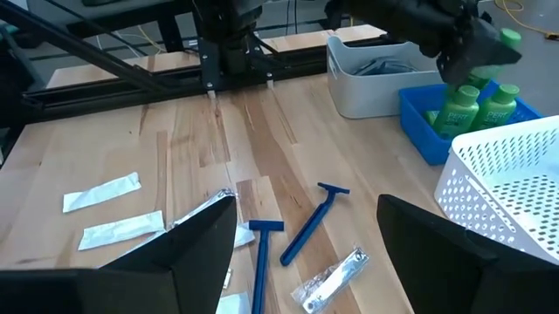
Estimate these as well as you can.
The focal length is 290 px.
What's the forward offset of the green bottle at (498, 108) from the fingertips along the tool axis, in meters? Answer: Approx. 0.240 m.
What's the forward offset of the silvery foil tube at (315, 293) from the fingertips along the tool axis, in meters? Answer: Approx. 0.109 m.
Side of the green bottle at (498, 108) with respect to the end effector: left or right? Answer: Right.
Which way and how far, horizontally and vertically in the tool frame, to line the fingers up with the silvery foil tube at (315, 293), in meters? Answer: Right 0.017 m, down 0.158 m.
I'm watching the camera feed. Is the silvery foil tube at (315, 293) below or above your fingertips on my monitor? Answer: Below.
